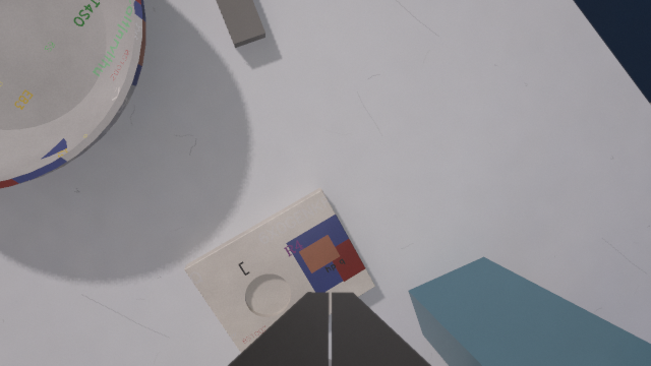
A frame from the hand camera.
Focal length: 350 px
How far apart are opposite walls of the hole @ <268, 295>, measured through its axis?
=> 2.9 centimeters
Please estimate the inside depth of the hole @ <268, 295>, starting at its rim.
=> 0.4 centimeters
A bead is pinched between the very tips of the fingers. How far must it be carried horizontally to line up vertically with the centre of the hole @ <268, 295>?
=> 5.6 centimeters
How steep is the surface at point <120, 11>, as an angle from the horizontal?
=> 40 degrees
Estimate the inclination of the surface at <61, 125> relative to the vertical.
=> 56 degrees
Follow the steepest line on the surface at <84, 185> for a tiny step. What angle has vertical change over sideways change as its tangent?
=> 0 degrees
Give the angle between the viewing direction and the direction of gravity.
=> 13 degrees
